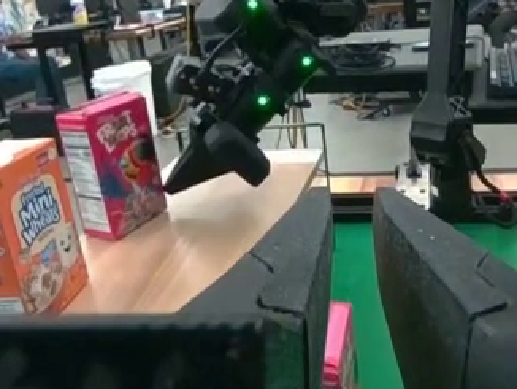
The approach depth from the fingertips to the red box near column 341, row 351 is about 6.8 inches.
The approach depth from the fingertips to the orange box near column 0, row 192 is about 7.5 inches.
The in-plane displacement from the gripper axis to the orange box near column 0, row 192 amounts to 8.0 inches to the left and 3.9 inches down.
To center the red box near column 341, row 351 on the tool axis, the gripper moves 0.5 inches to the right and 8.2 inches down.
